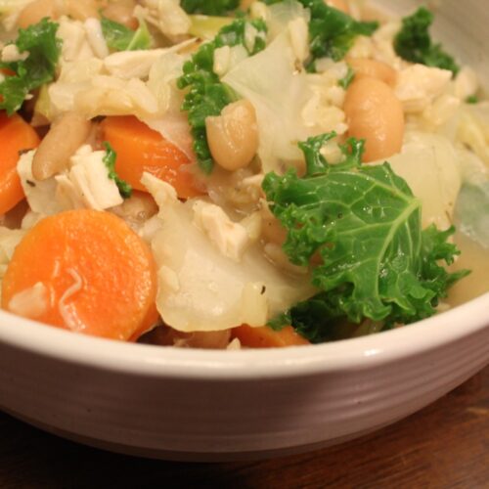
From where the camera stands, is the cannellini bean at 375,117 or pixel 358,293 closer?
pixel 358,293

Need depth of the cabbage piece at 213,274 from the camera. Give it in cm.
roughly 20.6 centimeters

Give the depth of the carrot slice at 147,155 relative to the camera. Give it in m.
roughly 0.220 meters

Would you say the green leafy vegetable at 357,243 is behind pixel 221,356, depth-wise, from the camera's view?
yes

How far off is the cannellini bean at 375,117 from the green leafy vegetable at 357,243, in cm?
roughly 3.9 centimeters

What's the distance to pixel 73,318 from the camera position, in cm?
roughly 19.6 centimeters

